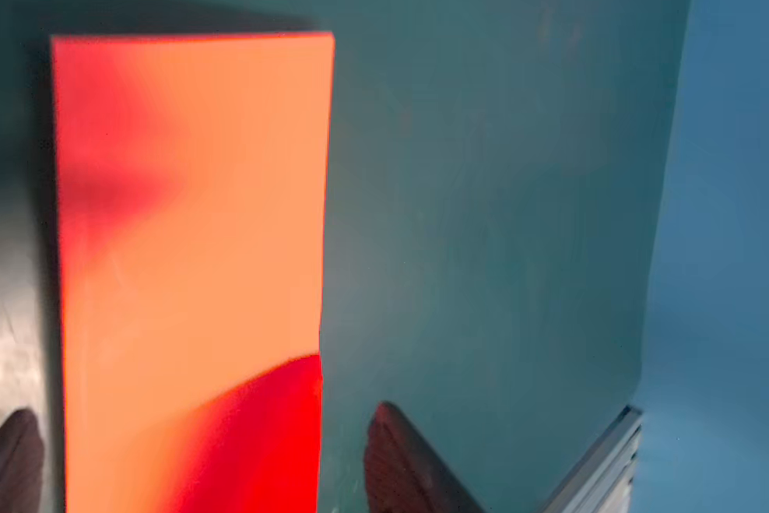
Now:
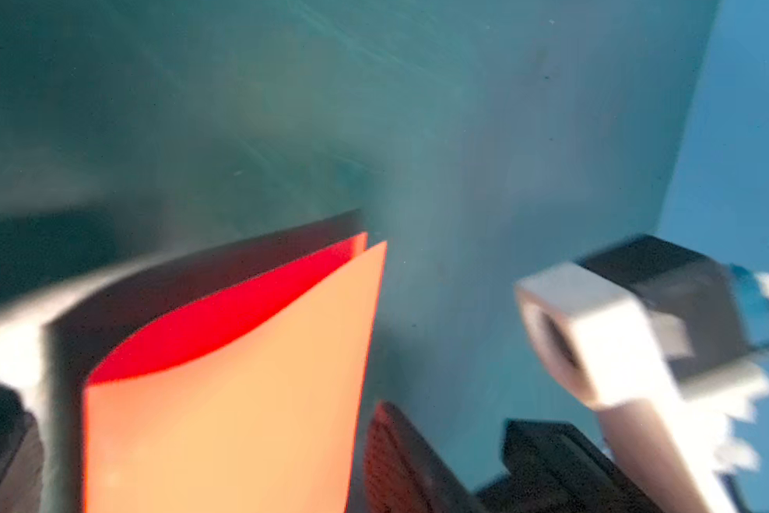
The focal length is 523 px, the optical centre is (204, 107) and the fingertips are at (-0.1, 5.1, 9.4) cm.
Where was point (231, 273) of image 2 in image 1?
[188, 25]
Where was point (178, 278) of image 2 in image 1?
[139, 14]
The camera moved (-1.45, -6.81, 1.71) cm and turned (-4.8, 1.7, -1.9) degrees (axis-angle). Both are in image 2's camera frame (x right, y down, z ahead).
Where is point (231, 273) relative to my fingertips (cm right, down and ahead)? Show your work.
In image 1: (188, 25)
Lens distortion: small
With the camera's turn undone = (188, 25) rotated by (4.8, -1.7, 1.9) degrees = (176, -21)
Parallax in y = -21 − 273 = -294 px
Pixels from centre = -21 − 107 = -128 px
Depth = (focal length × move down − pixels from centre × move ahead) ÷ parallax = (523 × (-6.81) − (-128) × 1.71) ÷ (-294) = (-3561.63 − (-218.88)) ÷ (-294) = -3342.75 ÷ (-294) = 11.4 cm
Right of the camera ≈ 0.6 cm
Down from the camera ≈ 3.4 cm
Offset = (right, down, depth) − fingertips = (0.6, 3.4, 11.4) − (-0.1, 5.1, 9.4) = (0.7, -1.7, 2.0) cm
Is that point where the fingertips would close? no
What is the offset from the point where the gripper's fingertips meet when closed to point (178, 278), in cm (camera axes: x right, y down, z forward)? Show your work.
In image 1: (139, 14)
Lens distortion: small
With the camera's turn undone = (139, 14) rotated by (4.8, -1.7, 1.9) degrees = (126, -35)
Parallax in y = -35 − 278 = -313 px
Pixels from centre = -35 − 107 = -142 px
Depth = (focal length × move down − pixels from centre × move ahead) ÷ parallax = (523 × (-6.81) − (-142) × 1.71) ÷ (-313) = (-3561.63 − (-242.82)) ÷ (-313) = -3318.81 ÷ (-313) = 10.6 cm
Right of the camera ≈ -0.5 cm
Down from the camera ≈ 3.2 cm
Offset = (right, down, depth) − fingertips = (-0.5, 3.2, 10.6) − (-0.1, 5.1, 9.4) = (-0.4, -1.9, 1.2) cm
Is that point where the fingertips would close? no
